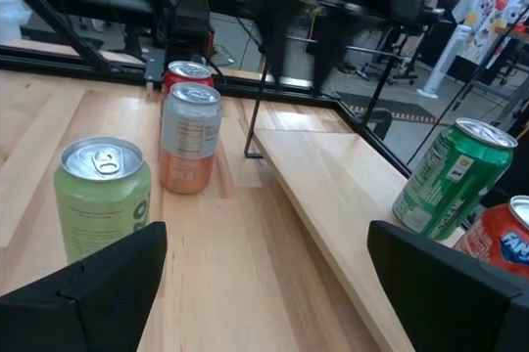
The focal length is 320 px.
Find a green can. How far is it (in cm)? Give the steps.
Pixel: (455, 181)
Endpoints: (425, 153), (479, 198)
Span in pixels = √((479 - 425)² + (198 - 153)²) = 70 px
Real span ≈ 6.3 cm
Distance from the camera = focal length × real span / span in pixels = 320 × 6.3 / 70 = 28.8 cm
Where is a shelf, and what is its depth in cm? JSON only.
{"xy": [342, 197], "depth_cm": 38.0}
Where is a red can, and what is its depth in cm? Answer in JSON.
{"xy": [523, 240], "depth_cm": 16.5}
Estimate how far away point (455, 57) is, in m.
3.85
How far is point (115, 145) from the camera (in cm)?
23.6
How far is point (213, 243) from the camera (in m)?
0.34
